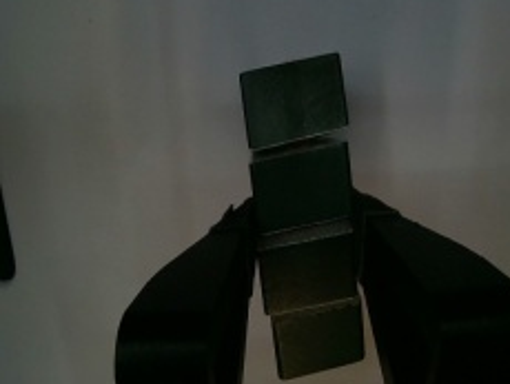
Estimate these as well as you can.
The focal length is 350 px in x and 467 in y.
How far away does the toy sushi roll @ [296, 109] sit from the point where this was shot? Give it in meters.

0.119 meters

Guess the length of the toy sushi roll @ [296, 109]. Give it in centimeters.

3.5 centimeters

